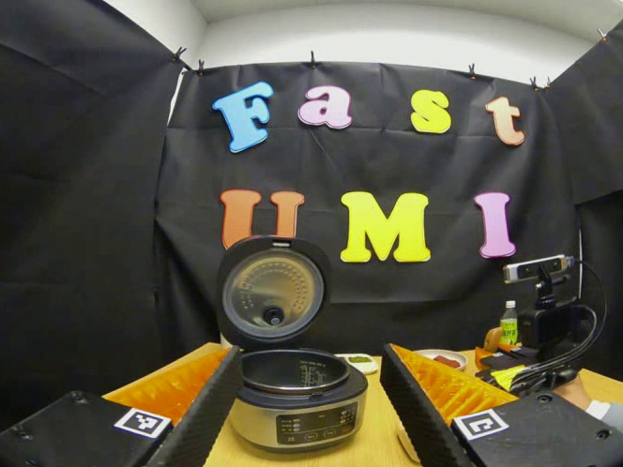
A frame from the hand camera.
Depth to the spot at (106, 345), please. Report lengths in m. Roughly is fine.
0.81m
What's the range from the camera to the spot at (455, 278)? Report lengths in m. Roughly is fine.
1.07m
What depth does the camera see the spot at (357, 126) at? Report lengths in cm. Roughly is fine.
118cm
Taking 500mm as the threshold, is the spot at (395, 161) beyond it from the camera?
yes
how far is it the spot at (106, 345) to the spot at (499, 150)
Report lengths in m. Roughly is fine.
1.84m
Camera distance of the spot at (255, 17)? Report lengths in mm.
1819mm
